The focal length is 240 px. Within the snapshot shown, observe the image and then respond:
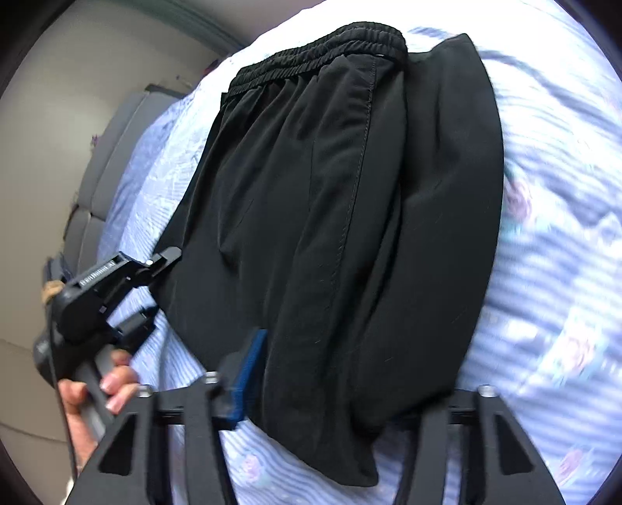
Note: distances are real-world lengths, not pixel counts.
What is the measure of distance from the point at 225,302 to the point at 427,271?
0.110 m

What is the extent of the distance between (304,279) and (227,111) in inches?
7.44

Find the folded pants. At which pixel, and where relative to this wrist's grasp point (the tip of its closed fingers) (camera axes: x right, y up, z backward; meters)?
(342, 194), offset (0.011, 0.066, 0.033)

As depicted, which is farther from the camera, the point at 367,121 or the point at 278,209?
the point at 278,209

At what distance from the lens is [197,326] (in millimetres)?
145

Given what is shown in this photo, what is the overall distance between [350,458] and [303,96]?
18.7cm

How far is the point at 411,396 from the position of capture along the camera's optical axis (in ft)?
0.203

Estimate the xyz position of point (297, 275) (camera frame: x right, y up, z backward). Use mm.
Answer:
(-6, -4, -99)

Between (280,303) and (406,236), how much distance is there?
0.060 m

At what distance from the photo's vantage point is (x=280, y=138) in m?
0.129

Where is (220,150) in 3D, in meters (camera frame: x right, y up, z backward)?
(-0.077, 0.096, -0.173)

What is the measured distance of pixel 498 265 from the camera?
0.072 meters

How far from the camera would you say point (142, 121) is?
3.285ft

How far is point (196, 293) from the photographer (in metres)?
0.154

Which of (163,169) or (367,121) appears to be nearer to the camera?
(367,121)

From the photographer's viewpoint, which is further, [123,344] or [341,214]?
[123,344]

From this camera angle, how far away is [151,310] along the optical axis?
0.201 m

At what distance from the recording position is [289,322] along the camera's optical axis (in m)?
0.094
